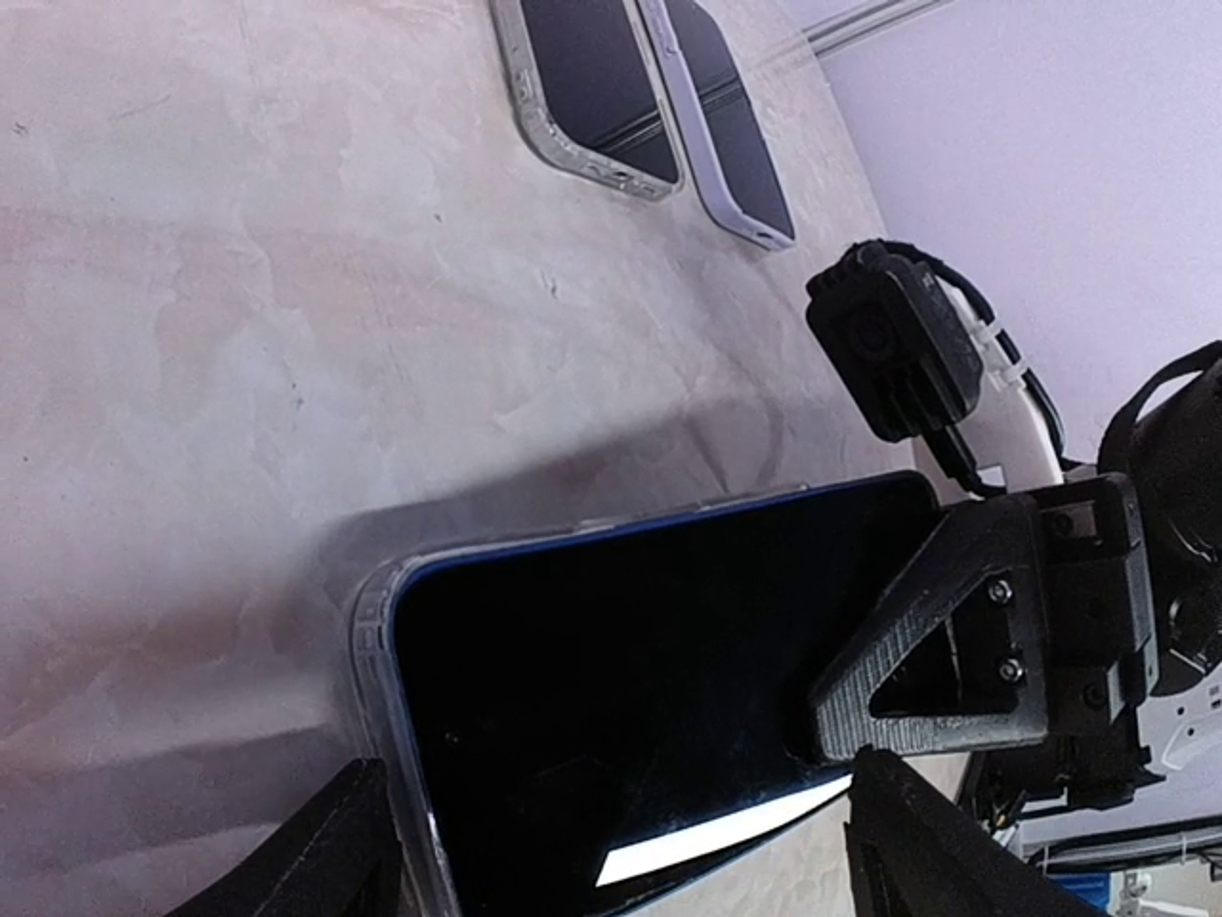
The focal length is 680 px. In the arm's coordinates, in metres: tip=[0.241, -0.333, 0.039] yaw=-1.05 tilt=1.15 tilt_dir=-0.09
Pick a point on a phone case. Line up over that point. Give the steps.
Phone case: pixel (548, 142)
Where the gripper would land: (554, 788)
Offset right in the picture ≈ 0.004 m
Offset up in the picture ≈ 0.157 m
Picture right, in the arm's axes = (cos(yaw), sin(yaw)) = (cos(-1.05), sin(-1.05)) = (0.498, -0.867)
Picture up, in the arm's axes = (-sin(yaw), cos(yaw)) = (0.867, 0.498)
Move = offset right × picture right + offset up × picture up = 0.004 × (0.498, -0.867) + 0.157 × (0.867, 0.498) = (0.138, 0.075) m
Target = tip + move = (0.241, -0.333) + (0.138, 0.075) = (0.379, -0.258) m
Distance to move = √(0.138² + 0.075²) = 0.157 m
Lined up already (within 0.02 m)? 0.157 ≥ 0.02, so no
